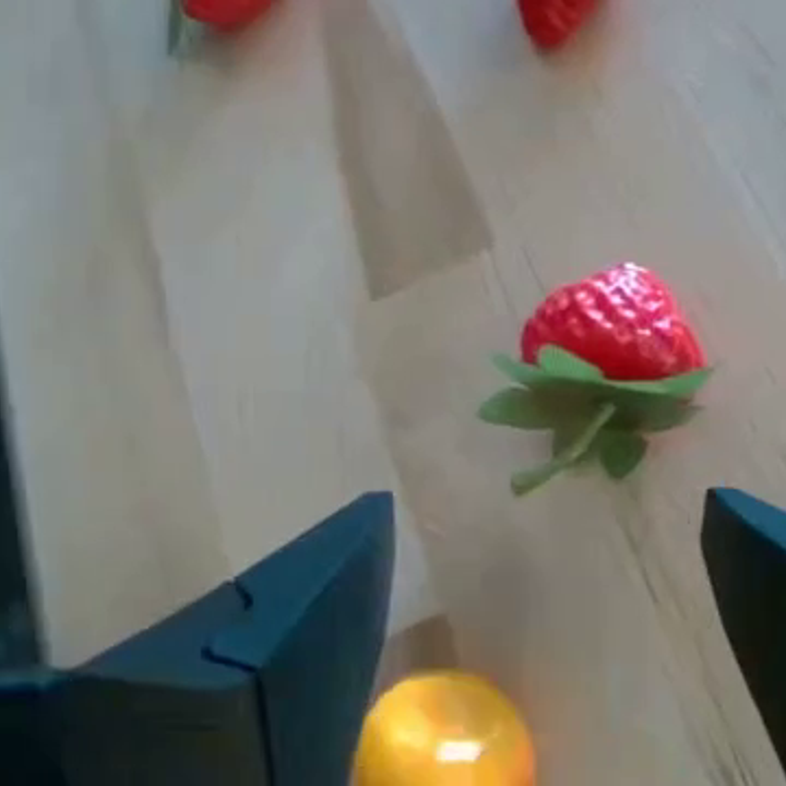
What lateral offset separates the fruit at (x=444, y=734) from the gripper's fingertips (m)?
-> 0.019 m left.
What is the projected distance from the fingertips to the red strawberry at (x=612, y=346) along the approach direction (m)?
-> 0.018 m.
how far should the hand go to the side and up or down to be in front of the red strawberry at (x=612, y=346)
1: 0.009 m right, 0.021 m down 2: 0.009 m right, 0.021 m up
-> 2
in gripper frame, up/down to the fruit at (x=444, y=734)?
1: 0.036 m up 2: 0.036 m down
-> 2
